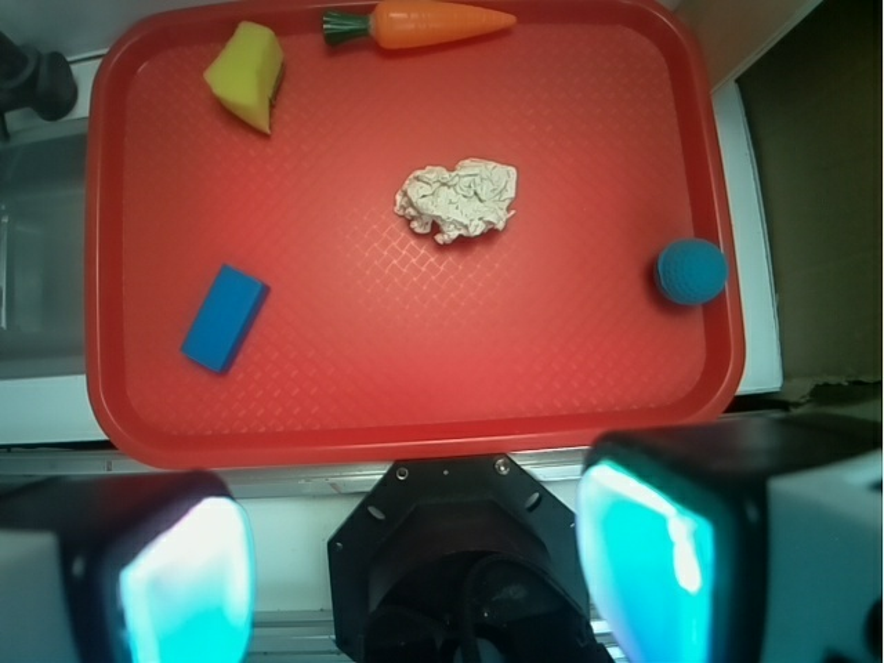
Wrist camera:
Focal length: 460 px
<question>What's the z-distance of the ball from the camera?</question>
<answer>255 mm</answer>
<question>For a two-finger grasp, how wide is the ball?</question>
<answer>41 mm</answer>
